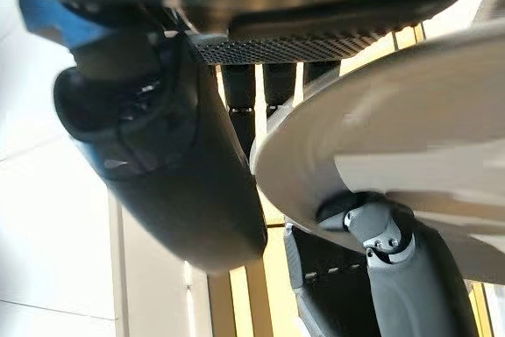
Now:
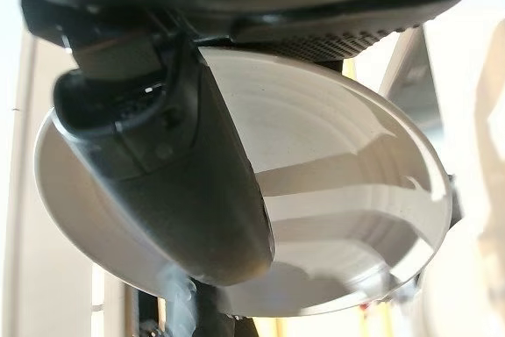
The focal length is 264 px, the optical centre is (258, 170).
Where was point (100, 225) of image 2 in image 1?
hidden
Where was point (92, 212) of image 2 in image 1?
hidden
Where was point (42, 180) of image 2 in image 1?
hidden
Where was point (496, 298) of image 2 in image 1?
out of view
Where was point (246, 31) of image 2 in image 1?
on the gripper
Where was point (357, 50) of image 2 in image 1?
on the gripper
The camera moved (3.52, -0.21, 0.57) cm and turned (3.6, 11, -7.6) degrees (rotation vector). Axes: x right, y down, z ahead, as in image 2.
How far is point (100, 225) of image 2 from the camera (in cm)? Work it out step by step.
Match in image 1: hidden, so can't triangulate
Depth: about 14.6 cm
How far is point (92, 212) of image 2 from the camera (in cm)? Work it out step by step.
Match in image 1: hidden, so can't triangulate
Depth: about 14.2 cm
